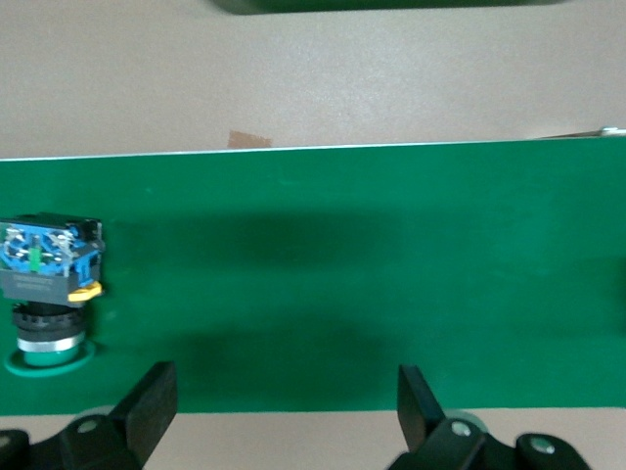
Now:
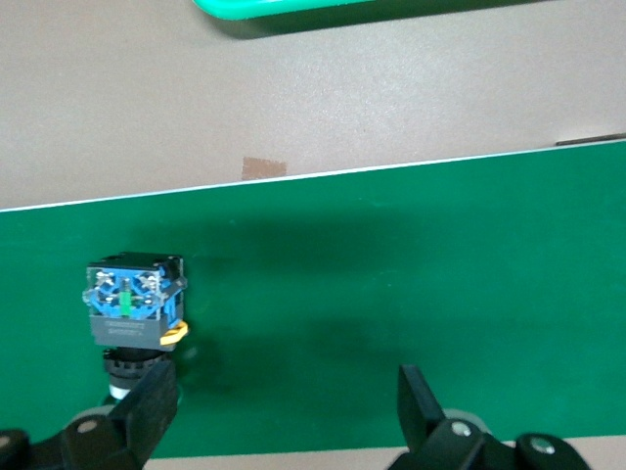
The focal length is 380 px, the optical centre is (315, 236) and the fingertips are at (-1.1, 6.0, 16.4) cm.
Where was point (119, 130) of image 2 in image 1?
[107, 94]
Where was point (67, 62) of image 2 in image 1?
[58, 19]
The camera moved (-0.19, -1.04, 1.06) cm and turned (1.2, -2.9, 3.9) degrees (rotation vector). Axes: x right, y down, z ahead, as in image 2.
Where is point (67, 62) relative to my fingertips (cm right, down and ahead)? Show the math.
Same point in image 1: (58, 19)
Lens distortion: small
With the camera's turn undone = (58, 19) rotated by (-1.2, 2.9, -3.9) degrees = (75, 53)
Shift in y = 53 - 62 = -9 px, too small to triangulate
Depth ~ 24.7 cm
Right of the camera ~ -16.3 cm
Down from the camera ~ -11.5 cm
From the fingertips = (right, down, depth) - fingertips = (-16.3, -11.5, 24.7) - (-1.1, 6.0, 16.4) = (-15.2, -17.5, 8.3) cm
Between the fingers? no
